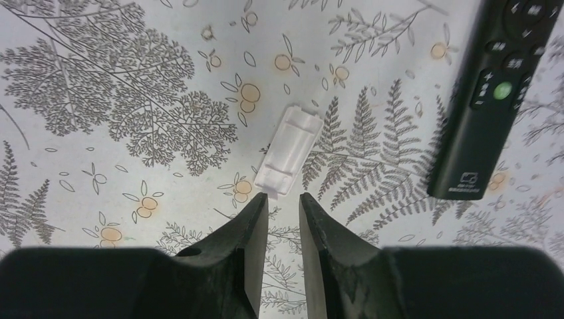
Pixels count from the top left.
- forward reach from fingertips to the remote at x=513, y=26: 66 mm
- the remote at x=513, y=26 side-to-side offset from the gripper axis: Right by 119 mm
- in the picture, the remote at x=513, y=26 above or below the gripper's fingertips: Above
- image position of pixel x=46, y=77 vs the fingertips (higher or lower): Higher
